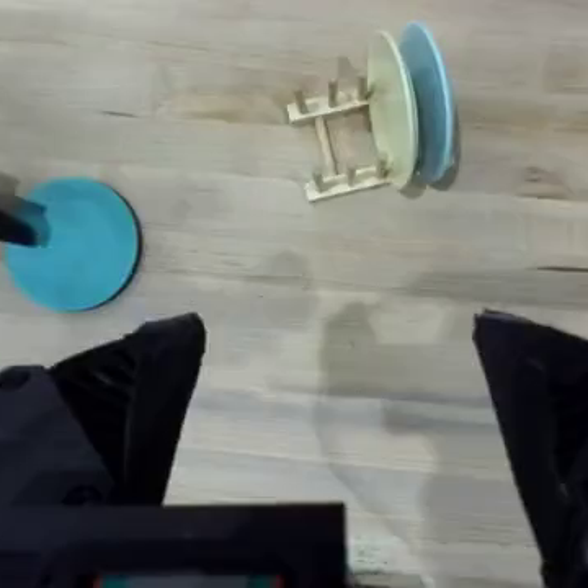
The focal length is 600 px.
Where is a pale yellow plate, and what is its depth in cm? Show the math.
Position in the image: (391, 100)
Edges: (385, 31), (400, 187)
Apparent span = sqrt((400 - 385)**2 + (187 - 31)**2) = 157 px
Actual span ~ 10.9 cm
Distance from the camera = focal length * actual span / apparent span = 600 * 10.9 / 157 = 41.7 cm
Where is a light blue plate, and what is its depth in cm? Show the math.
Position in the image: (72, 271)
Edges: (50, 308), (102, 183)
Apparent span = sqrt((102 - 50)**2 + (308 - 183)**2) = 135 px
Actual span ~ 11.6 cm
Distance from the camera = focal length * actual span / apparent span = 600 * 11.6 / 135 = 51.6 cm
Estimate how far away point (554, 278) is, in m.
0.499
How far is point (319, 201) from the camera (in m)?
0.510
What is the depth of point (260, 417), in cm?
50.5
